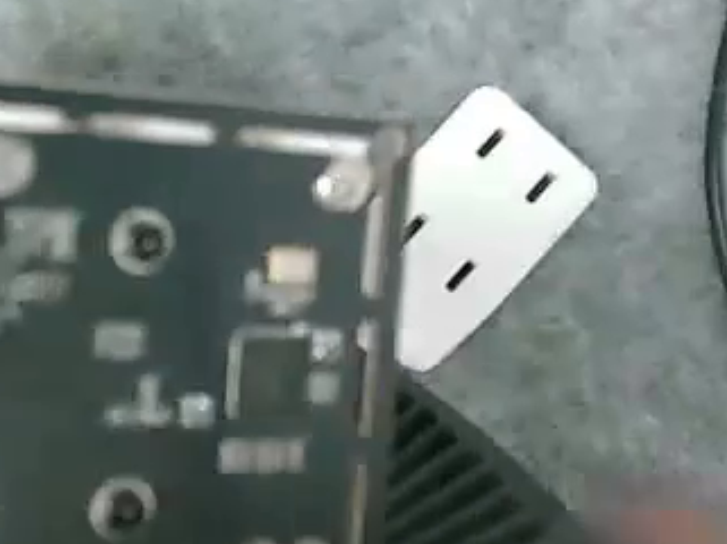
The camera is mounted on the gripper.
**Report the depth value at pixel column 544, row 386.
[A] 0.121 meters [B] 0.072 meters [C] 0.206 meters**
[C] 0.206 meters

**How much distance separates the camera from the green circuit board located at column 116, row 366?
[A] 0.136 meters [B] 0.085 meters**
[B] 0.085 meters

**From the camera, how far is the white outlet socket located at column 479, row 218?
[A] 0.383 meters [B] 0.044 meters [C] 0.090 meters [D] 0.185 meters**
[D] 0.185 meters

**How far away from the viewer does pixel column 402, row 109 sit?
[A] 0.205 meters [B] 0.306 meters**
[A] 0.205 meters

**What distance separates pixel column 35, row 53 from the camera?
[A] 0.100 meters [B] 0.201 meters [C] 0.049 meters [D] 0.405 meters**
[B] 0.201 meters

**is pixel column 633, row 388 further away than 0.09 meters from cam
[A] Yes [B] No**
[A] Yes

